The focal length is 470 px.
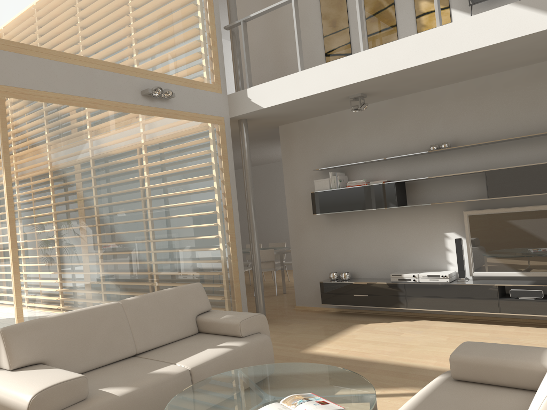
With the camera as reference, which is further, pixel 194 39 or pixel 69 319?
pixel 194 39

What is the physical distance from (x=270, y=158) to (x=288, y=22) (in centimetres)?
445

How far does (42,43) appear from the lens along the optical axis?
4253mm

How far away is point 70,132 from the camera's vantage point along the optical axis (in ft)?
14.4

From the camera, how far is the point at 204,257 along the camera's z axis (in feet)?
18.2

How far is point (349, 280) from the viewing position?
20.2 ft

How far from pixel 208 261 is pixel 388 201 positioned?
2253 millimetres

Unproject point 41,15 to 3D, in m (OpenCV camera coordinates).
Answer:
(-2.09, -1.71, 4.27)

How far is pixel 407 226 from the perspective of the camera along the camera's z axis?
583cm

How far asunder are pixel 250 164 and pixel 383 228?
1917 millimetres

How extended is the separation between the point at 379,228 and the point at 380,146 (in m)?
1.05

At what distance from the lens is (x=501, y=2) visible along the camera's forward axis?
199 inches

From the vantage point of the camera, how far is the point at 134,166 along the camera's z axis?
4.90 m

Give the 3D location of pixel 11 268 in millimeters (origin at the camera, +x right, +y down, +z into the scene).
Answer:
(-2161, 527, 3907)

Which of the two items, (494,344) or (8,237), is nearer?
(494,344)

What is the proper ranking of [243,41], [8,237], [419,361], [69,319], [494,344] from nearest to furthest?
[494,344] → [69,319] → [8,237] → [419,361] → [243,41]

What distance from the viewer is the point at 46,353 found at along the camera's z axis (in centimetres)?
316

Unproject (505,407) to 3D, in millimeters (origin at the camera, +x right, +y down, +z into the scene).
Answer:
(1062, 927, 2173)

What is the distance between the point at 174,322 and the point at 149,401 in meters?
1.06

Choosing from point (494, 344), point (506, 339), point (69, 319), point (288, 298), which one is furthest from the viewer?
point (288, 298)

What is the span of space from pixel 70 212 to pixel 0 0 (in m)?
1.88

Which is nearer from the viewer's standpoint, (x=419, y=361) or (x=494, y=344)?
(x=494, y=344)

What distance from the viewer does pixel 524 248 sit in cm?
495
